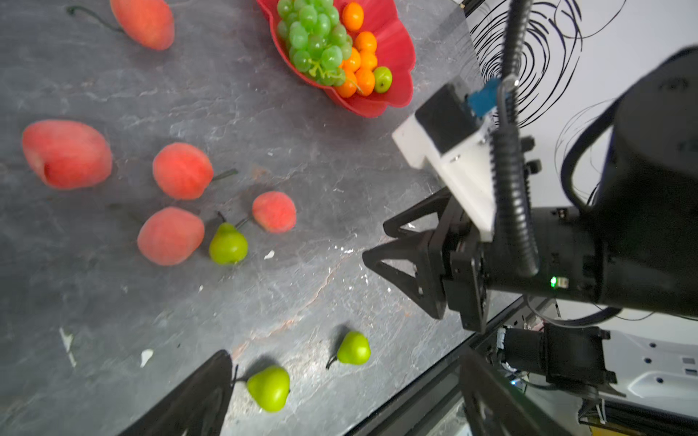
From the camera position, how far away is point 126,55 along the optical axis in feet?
0.704

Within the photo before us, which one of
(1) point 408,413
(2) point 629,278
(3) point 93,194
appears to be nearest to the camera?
(2) point 629,278

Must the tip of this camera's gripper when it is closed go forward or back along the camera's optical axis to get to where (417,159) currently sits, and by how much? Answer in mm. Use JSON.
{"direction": "forward", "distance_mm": 67}

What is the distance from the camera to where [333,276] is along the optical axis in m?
0.286

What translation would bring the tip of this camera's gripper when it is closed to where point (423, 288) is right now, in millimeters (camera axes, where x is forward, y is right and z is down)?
(89, 58, -4)

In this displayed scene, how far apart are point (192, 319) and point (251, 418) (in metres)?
0.097

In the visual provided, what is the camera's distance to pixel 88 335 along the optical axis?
0.559 feet

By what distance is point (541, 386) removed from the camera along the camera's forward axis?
417 mm

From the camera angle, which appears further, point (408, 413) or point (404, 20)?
point (404, 20)

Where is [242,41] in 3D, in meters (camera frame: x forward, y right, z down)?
(0.279, -0.120, -0.192)

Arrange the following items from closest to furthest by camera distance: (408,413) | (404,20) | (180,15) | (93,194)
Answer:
(93,194), (180,15), (408,413), (404,20)

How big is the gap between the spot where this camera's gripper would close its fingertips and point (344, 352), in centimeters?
18.3

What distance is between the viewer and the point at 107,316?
6.99 inches

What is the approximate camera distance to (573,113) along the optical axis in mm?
560

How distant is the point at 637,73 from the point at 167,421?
2.665 ft

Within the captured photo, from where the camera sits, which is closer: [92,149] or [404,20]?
[92,149]

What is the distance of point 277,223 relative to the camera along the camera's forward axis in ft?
0.738

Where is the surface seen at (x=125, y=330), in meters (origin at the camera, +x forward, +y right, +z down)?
(0.181, -0.164, 0.076)

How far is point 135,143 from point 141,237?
0.084 meters

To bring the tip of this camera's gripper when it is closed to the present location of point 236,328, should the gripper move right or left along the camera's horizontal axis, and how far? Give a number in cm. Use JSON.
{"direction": "left", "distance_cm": 9.9}

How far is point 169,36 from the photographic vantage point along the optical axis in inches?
8.53

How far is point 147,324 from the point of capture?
188mm

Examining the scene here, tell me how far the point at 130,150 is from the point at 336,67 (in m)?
0.204

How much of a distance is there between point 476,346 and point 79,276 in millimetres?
483

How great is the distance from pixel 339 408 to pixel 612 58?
78.8 centimetres

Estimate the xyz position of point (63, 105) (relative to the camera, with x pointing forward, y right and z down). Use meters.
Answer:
(0.186, -0.216, -0.083)

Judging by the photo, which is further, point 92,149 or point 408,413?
point 408,413
